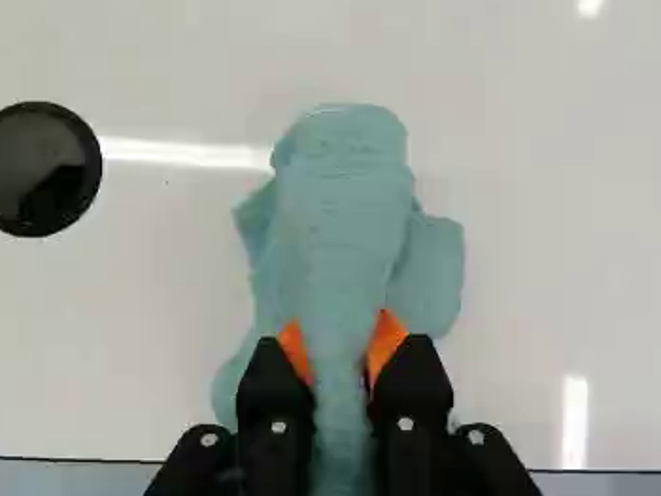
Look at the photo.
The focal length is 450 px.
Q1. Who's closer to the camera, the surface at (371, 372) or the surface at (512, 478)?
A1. The surface at (512, 478)

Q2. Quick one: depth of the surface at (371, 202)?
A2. Around 15.4 centimetres

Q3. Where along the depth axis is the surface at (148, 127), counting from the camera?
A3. Around 29.5 centimetres

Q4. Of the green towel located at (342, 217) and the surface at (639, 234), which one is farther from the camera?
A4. The surface at (639, 234)

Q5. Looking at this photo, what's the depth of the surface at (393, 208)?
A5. Around 15.6 centimetres

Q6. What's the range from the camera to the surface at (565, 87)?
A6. Around 29.3 centimetres

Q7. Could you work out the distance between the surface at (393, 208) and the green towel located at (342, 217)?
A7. Around 1.9 centimetres

